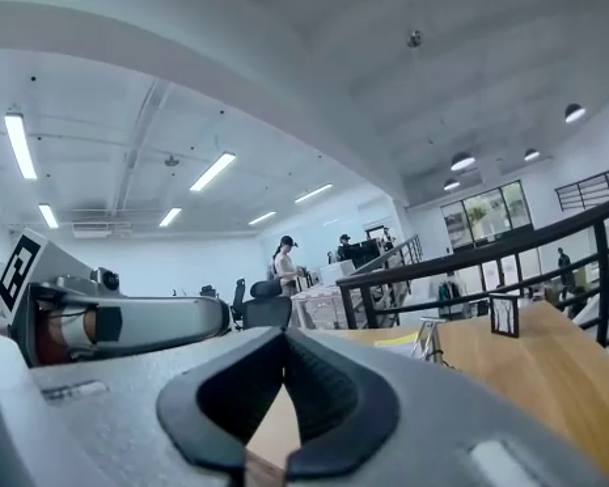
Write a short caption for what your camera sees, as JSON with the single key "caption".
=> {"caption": "A wide-angle view past a gripper into a bright white workspace with people in the background"}
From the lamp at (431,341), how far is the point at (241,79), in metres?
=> 1.266m.
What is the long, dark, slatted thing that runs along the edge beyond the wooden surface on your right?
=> A railing
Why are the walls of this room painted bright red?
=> The walls aren't red; they're white.
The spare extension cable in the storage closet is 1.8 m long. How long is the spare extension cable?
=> 1.8 m
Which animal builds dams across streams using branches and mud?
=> The beaver
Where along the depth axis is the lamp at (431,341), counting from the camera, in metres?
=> 0.388m.
